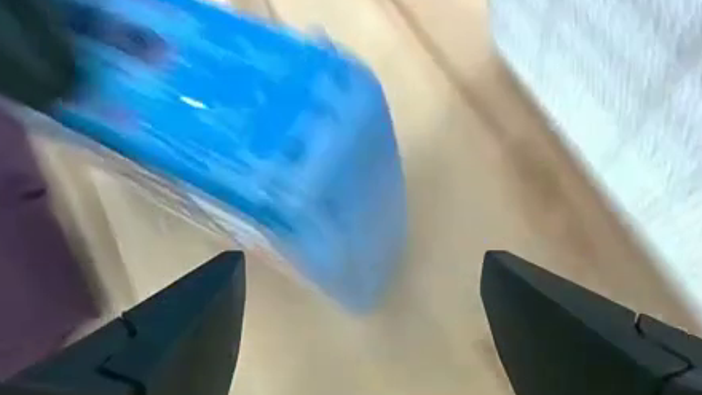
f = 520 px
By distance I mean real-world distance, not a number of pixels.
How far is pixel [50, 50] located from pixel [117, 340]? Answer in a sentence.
It's about 0.078 meters.

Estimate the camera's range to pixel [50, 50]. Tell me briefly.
Looks like 0.111 meters.

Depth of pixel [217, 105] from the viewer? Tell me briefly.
0.112 meters from the camera.

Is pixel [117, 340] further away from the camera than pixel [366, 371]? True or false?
False.

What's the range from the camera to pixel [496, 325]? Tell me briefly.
Somewhere near 0.102 meters.

